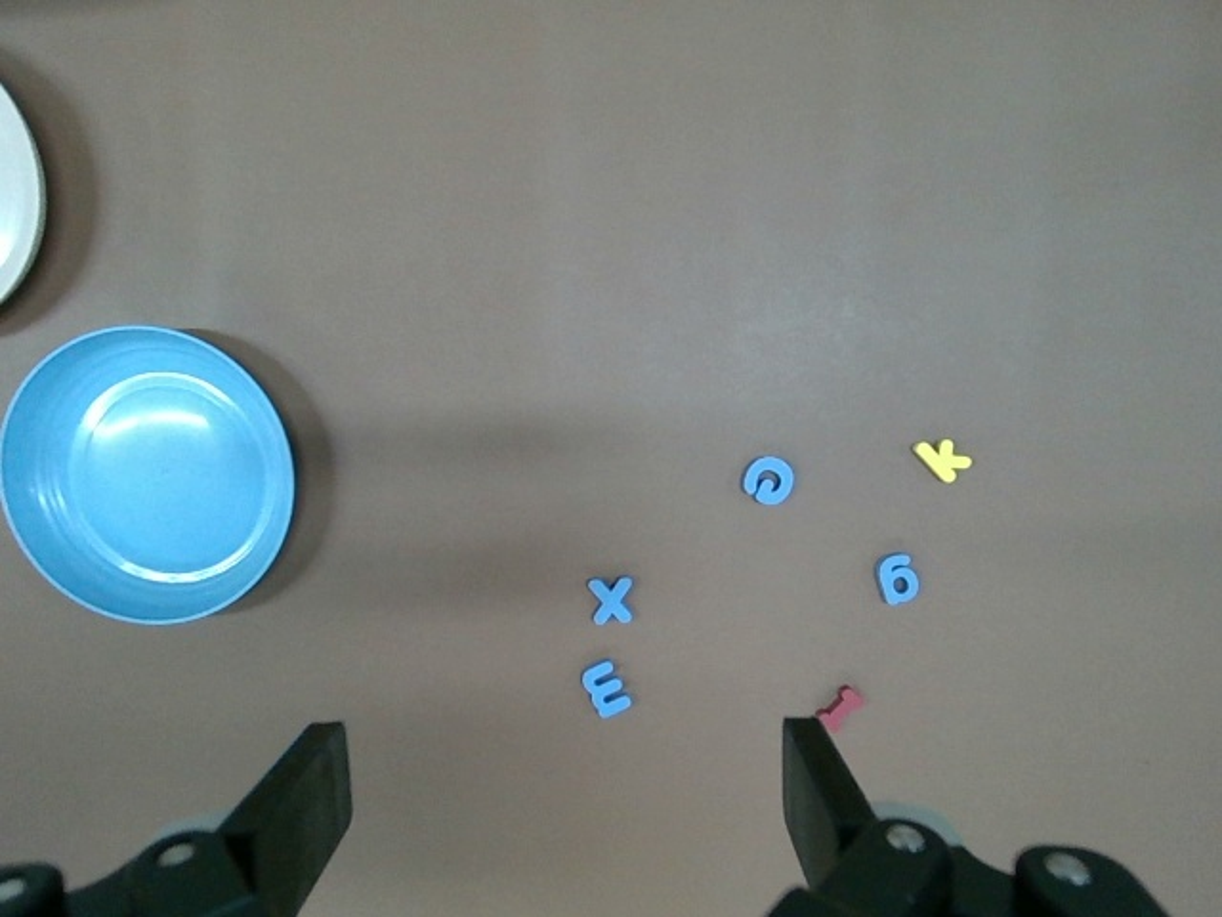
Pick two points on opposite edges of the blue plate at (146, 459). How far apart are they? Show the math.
Real size ≈ 19.7 cm
Edge pixels: (147, 327), (147, 621)
Size in pixels = 621 − 327 = 294 px
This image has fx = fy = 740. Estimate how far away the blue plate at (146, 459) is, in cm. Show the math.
Depth = focal length × real size ÷ size in pixels = 740 × 19.7 ÷ 294 = 49.6 cm
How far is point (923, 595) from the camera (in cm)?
50.1
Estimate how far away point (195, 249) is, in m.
0.492
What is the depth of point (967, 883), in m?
0.100
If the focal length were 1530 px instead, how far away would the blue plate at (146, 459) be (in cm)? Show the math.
Depth = focal length × real size ÷ size in pixels = 1530 × 19.7 ÷ 294 = 102.5 cm
